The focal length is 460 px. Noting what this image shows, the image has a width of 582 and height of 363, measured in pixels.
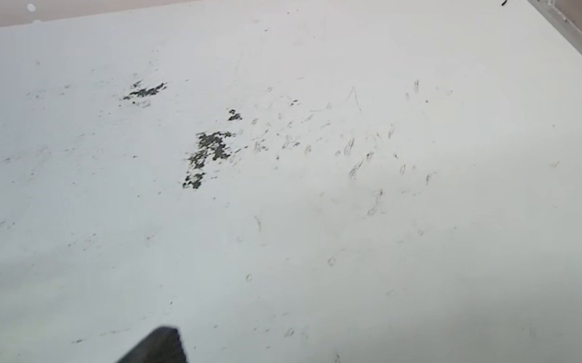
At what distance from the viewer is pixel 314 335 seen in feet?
0.717

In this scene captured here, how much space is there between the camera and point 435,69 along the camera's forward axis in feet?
1.072

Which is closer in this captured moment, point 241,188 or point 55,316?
point 55,316

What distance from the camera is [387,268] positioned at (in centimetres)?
23.1

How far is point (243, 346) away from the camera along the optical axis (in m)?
0.224

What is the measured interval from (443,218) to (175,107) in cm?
20.6

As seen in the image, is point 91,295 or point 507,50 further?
point 507,50

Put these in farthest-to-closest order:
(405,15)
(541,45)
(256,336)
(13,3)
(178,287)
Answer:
(13,3) → (405,15) → (541,45) → (178,287) → (256,336)

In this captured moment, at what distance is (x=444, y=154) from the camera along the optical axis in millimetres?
270

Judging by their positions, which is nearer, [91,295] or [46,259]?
[91,295]

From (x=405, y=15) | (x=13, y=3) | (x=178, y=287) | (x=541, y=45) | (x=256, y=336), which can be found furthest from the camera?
(x=13, y=3)

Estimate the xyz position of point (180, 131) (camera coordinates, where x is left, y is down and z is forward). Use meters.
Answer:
(0.069, -0.035, 0.332)

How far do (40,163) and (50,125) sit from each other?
38 mm

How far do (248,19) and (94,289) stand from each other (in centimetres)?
25.0

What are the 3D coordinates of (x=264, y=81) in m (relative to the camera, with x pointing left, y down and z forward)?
(0.017, -0.072, 0.354)

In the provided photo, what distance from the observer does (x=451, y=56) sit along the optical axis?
0.333 metres

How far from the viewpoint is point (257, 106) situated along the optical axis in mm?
335

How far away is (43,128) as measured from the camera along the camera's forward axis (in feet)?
1.181

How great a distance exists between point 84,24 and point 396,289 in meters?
0.383

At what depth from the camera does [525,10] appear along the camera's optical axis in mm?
358

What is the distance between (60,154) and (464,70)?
0.276 m

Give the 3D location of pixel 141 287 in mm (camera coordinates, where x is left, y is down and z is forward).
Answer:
(66, 44, 256)

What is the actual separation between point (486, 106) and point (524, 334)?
0.148 meters
